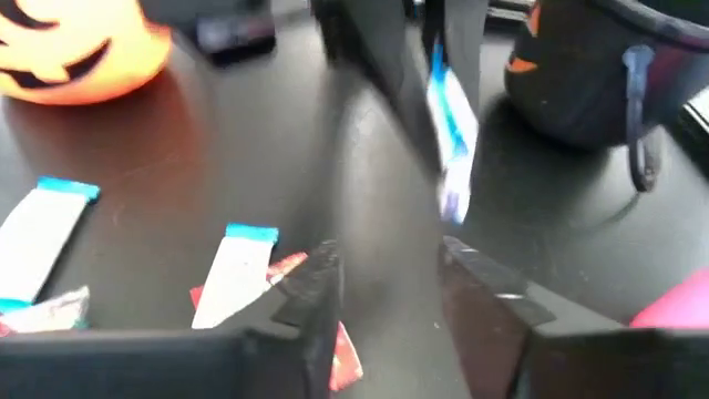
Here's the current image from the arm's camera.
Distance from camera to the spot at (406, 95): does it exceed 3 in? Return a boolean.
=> true
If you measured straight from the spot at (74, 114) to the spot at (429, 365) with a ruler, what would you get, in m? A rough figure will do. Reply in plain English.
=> Going straight from the spot at (74, 114) to the spot at (429, 365) covers 0.33 m.
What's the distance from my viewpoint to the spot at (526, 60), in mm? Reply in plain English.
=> Looking through the camera, the spot at (526, 60) is about 329 mm away.
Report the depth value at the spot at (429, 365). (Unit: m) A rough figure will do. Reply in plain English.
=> The spot at (429, 365) sits 0.21 m from the camera.
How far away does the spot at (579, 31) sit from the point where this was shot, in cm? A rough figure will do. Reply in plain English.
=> In camera coordinates, the spot at (579, 31) has a depth of 27 cm.
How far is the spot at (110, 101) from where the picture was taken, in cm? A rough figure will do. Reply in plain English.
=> The range from the camera to the spot at (110, 101) is 30 cm.
